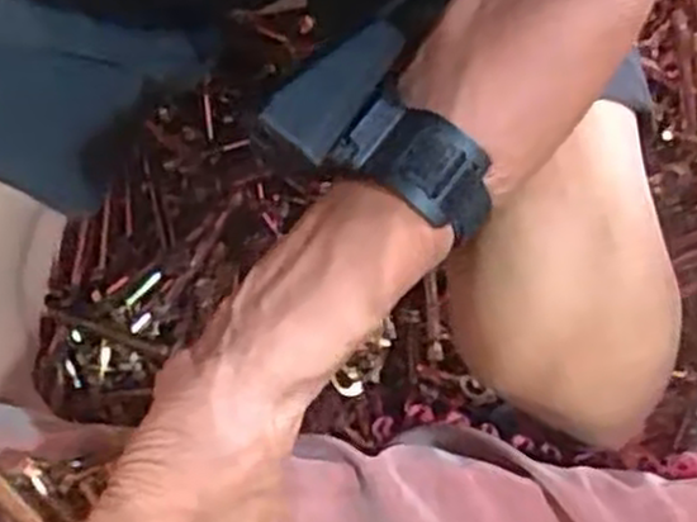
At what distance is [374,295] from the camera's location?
14.16 inches

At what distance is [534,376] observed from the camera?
0.41m

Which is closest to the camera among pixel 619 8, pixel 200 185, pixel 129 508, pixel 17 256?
pixel 129 508

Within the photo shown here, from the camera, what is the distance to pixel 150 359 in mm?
723

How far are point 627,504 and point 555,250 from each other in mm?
111

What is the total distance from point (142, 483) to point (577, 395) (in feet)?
0.59

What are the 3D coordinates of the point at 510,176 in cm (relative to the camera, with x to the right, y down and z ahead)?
(6.4, -3.4, 38.3)

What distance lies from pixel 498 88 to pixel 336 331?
0.11 metres

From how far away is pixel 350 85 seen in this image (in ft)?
1.23

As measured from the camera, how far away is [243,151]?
2.450 feet

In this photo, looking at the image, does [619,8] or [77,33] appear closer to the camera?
[619,8]

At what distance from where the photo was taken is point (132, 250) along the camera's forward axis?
72.8 cm

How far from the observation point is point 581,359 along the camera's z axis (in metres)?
0.39

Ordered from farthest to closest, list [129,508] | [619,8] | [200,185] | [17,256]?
[200,185] > [17,256] > [619,8] > [129,508]

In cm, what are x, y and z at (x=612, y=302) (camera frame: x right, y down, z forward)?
(10.6, 1.7, 38.5)

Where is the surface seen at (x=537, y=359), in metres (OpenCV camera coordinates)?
(0.079, 0.041, 0.400)

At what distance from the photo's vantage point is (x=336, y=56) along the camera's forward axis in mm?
374

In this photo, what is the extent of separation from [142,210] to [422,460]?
0.39 meters

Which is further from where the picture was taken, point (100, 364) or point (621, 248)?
point (100, 364)

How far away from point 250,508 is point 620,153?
0.22 m

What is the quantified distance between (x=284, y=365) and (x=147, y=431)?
5.2cm

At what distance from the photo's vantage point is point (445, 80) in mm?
387

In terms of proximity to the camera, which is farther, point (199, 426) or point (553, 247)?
point (553, 247)
